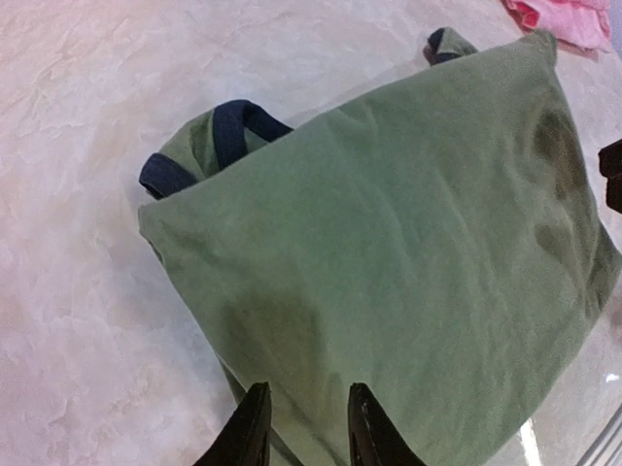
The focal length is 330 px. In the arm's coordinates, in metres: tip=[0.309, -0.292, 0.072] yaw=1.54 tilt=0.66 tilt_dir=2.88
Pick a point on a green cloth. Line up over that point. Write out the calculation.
Green cloth: pixel (413, 248)
Going straight down, the gripper lands at: (293, 371)
Gap right in the image ≈ 0.062 m
Gap up in the image ≈ 0.057 m
Image right, in the arm's axes = (cos(yaw), sin(yaw)) = (cos(1.54), sin(1.54)) = (0.031, 1.000)
Image up, in the arm's axes = (-sin(yaw), cos(yaw)) = (-1.000, 0.031)
Move = gap right · image right + gap up · image up = 0.062 · (0.031, 1.000) + 0.057 · (-1.000, 0.031) = (-0.055, 0.064) m
New position = tip + move = (0.309, -0.292) + (-0.055, 0.064) = (0.254, -0.228) m
Distance to move = √((-0.055)² + 0.064²) = 0.084 m
Already lined up (within 0.02 m)? 0.084 ≥ 0.02, so no
